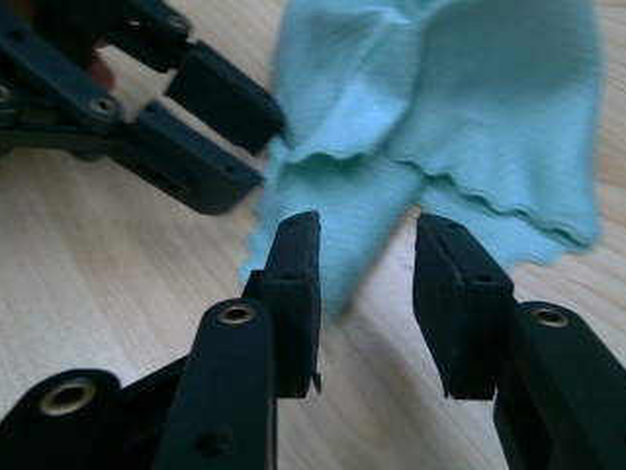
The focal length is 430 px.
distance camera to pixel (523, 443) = 2.5 inches
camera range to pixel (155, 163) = 5.0 inches
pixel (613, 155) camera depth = 6.1 inches
